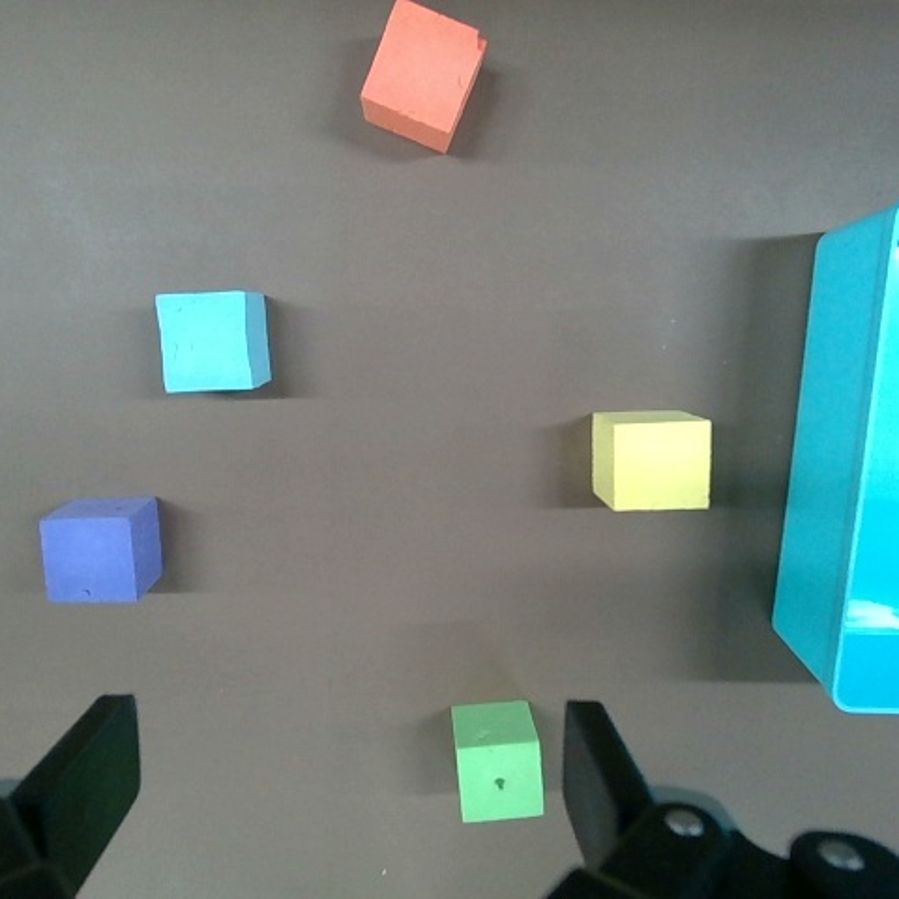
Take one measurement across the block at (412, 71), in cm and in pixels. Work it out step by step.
Real size ≈ 6.1 cm
Edges: (375, 57), (469, 94)
Apparent size = √((469 − 375)² + (94 − 57)²) = 101 px
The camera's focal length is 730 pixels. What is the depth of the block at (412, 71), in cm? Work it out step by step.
Distance from the camera = focal length × real size ÷ apparent size = 730 × 6.1 ÷ 101 = 44.1 cm
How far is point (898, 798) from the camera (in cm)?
58.1
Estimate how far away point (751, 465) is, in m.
0.53
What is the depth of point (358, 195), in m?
0.50
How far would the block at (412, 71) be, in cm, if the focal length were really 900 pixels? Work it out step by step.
Distance from the camera = focal length × real size ÷ apparent size = 900 × 6.1 ÷ 101 = 54.4 cm
